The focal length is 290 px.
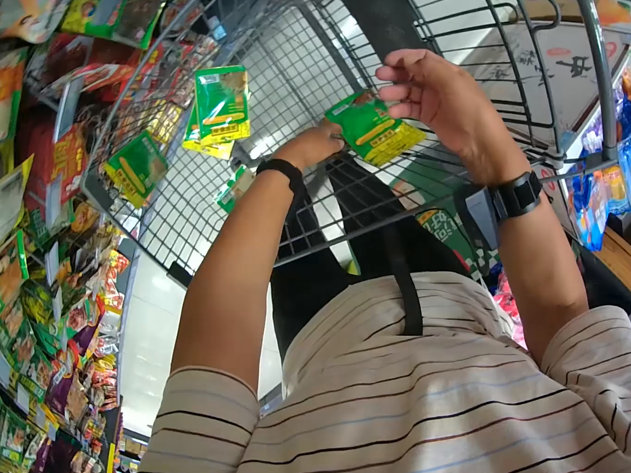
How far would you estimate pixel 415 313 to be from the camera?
312 millimetres

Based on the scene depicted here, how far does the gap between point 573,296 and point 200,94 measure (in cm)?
73.4

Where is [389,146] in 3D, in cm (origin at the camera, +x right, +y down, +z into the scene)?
(15.6, -19.1, 57.2)

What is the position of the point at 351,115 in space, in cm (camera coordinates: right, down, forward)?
(8.0, -28.2, 62.2)

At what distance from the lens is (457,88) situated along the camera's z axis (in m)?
0.219

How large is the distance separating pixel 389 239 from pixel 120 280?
1.346 metres

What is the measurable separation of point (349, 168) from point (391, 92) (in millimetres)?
347

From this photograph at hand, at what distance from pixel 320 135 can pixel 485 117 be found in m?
0.286

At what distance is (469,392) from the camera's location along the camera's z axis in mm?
148

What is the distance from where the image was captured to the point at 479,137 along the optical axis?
227 mm

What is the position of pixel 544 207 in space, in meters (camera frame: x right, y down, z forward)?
(0.230, -0.028, 0.220)

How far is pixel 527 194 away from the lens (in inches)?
8.58

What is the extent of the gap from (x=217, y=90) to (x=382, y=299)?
0.551 m

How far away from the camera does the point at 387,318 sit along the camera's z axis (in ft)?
1.040

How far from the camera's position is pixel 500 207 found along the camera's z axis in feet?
0.794

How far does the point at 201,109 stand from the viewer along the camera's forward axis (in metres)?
0.562

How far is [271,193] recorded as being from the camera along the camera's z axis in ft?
1.118
